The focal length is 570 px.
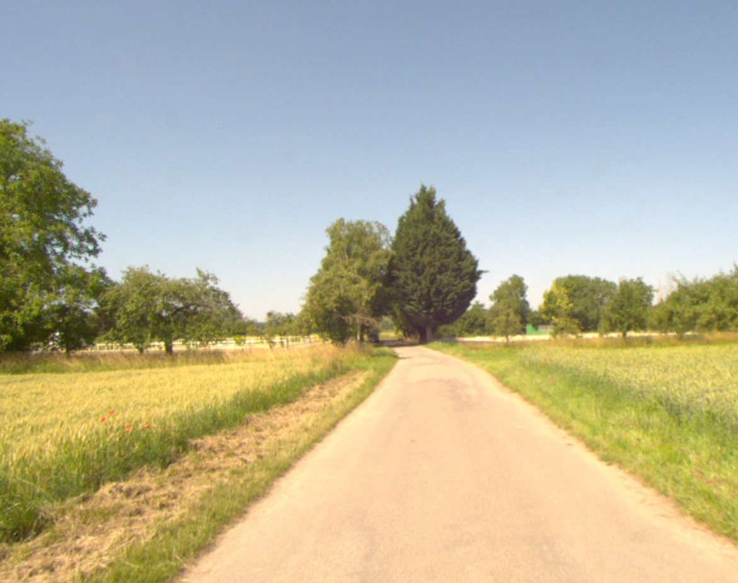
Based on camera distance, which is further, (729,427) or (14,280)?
(14,280)

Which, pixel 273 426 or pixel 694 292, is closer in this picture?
pixel 273 426

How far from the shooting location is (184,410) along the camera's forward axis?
32.2 ft

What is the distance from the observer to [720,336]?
42730mm

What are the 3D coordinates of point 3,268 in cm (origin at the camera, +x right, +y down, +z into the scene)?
(-1900, -102, 3379)

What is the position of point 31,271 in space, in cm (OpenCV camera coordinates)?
(-1832, -90, 3514)

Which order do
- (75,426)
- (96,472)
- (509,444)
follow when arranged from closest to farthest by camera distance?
(96,472) → (509,444) → (75,426)

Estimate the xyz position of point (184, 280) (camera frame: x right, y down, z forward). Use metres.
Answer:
(-10.10, -0.53, 34.57)

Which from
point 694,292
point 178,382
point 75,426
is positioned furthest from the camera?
point 694,292

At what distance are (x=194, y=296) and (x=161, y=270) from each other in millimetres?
2797

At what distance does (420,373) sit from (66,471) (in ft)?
57.0

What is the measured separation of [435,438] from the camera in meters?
9.03

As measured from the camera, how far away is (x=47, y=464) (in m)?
6.03

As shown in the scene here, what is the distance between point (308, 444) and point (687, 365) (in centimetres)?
1026

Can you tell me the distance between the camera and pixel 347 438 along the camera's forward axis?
942 cm

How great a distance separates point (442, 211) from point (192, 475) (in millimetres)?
62479

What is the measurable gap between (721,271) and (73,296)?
36.5 m

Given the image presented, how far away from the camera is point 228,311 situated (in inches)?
1473

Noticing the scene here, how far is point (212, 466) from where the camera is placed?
25.0 ft

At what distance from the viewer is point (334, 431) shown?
1009 cm

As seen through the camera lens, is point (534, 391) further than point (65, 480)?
Yes

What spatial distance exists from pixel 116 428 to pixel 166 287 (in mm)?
27234

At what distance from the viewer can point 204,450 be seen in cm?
818
